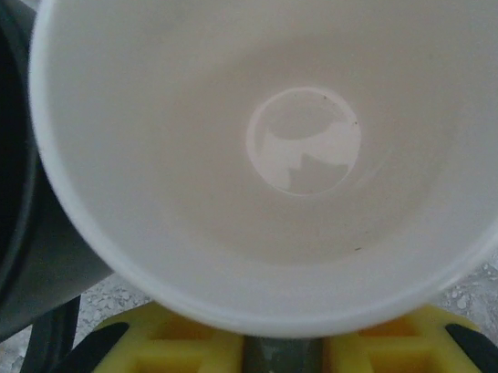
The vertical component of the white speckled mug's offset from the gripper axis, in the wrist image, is 2.3 centimetres up.
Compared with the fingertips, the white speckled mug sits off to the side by 0.3 centimetres right.
